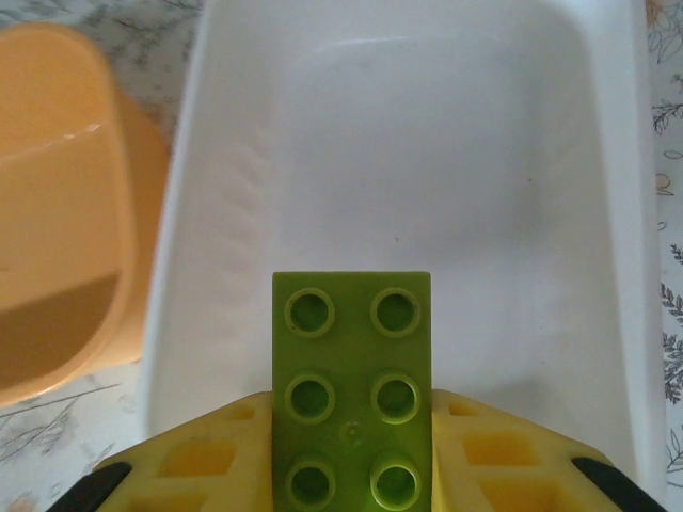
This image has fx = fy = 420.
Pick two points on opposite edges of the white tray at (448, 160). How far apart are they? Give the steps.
Real size ≈ 16.4 cm
Opposite edges: (159, 252), (656, 252)
Apparent size = 656 − 159 = 497 px
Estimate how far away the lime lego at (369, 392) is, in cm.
8.3
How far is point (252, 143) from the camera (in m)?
0.207
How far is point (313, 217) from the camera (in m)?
0.211
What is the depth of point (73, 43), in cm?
17.8
